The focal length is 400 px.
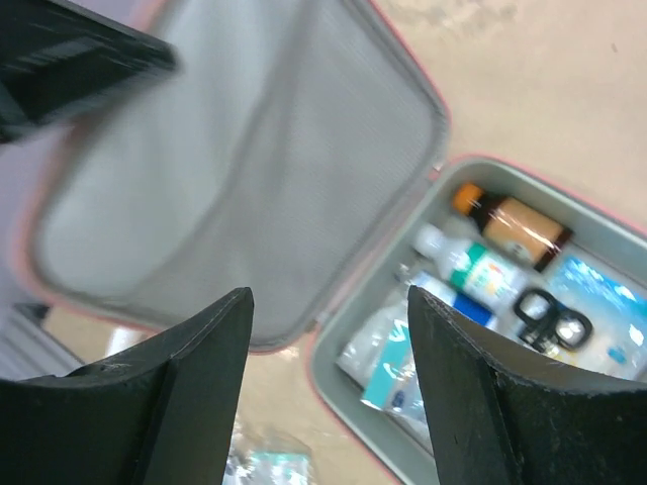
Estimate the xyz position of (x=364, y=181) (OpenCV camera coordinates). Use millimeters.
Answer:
(25, -52, 304)

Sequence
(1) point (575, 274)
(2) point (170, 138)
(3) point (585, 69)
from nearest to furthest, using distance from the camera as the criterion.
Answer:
(2) point (170, 138) < (1) point (575, 274) < (3) point (585, 69)

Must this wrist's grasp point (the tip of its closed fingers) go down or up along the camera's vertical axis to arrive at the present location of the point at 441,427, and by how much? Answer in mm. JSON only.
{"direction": "down", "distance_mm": 29}

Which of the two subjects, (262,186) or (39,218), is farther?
(262,186)

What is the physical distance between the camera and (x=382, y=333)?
1.265 feet

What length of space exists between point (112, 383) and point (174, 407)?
0.021 metres

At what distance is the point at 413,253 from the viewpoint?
1.271ft

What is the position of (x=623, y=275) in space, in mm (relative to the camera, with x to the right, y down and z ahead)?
(252, 23, 339)

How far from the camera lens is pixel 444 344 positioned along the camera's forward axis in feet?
0.328

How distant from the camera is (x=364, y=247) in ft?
1.094

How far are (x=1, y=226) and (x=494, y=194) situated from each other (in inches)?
25.08

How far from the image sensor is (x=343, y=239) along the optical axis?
320 mm

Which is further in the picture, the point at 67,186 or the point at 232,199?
the point at 232,199

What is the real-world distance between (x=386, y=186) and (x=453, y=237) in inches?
4.02

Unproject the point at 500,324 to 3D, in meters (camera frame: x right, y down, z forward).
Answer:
(0.152, 0.068, 0.354)

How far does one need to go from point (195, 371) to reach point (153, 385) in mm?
21

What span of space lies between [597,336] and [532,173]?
0.162m

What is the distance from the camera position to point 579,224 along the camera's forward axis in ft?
1.051

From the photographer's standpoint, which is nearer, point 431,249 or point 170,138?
point 170,138

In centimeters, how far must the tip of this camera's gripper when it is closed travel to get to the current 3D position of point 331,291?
19.3

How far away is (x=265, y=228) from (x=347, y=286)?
106 mm

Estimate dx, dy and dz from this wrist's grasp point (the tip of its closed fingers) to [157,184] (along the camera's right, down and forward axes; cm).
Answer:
(-9.6, -5.4, 7.1)

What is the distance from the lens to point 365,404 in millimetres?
366

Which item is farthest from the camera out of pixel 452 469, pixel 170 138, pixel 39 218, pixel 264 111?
pixel 264 111

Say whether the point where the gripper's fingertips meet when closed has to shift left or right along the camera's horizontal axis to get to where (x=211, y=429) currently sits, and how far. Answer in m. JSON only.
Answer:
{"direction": "left", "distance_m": 0.029}

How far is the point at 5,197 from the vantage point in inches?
21.23

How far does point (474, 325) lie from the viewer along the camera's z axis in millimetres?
103
